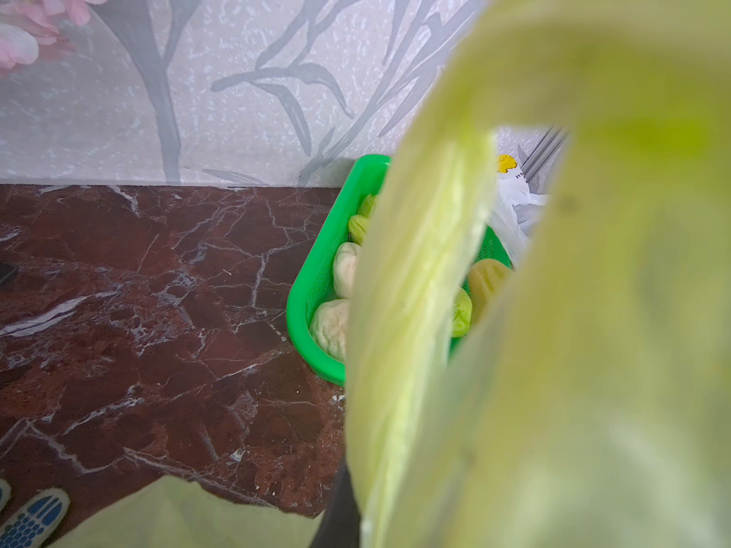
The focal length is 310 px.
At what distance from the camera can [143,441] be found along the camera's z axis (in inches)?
10.86

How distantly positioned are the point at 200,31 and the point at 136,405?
1.279 ft

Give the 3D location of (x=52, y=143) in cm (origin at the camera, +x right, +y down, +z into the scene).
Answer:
(-38.9, -15.2, 38.8)

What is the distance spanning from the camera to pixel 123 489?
25.4 cm

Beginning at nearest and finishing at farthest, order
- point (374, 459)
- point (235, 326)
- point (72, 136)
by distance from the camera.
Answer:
point (374, 459)
point (235, 326)
point (72, 136)

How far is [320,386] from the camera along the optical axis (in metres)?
0.356

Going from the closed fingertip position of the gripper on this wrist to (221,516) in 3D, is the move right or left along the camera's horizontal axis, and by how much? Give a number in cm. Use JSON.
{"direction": "left", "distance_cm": 12.2}

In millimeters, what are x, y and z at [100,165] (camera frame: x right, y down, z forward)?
(-362, -139, 426)

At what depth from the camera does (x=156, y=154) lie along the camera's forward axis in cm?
44.4

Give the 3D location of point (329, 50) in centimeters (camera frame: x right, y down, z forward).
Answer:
(-5.1, -29.7, 43.4)

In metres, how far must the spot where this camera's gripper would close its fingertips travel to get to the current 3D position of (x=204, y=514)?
0.250

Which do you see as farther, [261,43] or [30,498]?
[261,43]

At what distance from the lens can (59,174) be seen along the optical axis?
1.316 ft

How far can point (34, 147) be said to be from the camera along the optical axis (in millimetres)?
384

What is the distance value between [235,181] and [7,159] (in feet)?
0.849

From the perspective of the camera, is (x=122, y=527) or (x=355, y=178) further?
(x=355, y=178)

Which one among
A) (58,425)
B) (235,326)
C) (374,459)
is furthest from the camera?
(235,326)

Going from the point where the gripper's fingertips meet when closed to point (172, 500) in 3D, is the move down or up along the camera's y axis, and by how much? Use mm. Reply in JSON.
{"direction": "down", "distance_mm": 125}

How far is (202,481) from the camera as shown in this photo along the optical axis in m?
0.274

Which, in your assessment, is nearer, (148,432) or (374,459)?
(374,459)

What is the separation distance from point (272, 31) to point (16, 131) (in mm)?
320

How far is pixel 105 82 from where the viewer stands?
1.193ft

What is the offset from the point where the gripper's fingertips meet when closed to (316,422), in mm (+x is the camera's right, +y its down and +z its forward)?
(-54, 99, 237)

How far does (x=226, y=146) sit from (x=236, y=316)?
260mm

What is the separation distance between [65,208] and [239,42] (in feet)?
0.934

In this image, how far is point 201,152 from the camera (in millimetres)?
468

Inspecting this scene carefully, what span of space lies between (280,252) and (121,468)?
0.274 meters
